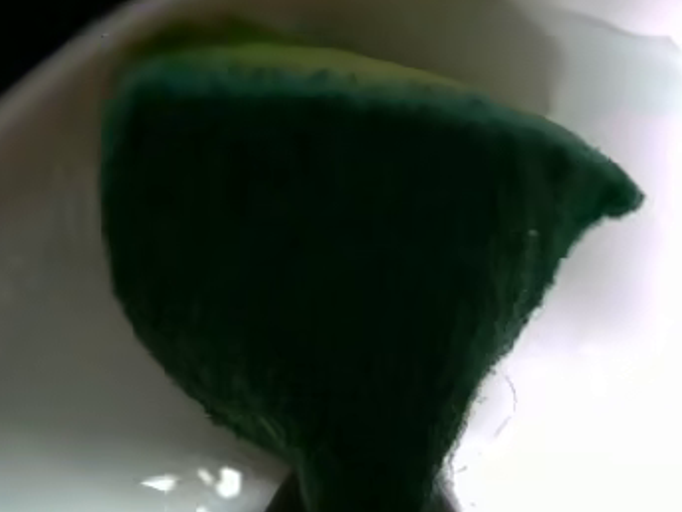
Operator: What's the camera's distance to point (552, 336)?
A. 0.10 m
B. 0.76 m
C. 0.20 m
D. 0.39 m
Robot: A
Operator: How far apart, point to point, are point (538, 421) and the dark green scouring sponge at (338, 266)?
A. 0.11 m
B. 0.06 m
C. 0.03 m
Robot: B
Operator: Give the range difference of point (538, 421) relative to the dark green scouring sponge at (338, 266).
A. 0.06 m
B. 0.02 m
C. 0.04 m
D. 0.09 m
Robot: C
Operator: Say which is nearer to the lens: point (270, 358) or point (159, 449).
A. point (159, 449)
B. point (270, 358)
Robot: B
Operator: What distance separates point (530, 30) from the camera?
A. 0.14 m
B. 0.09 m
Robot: B
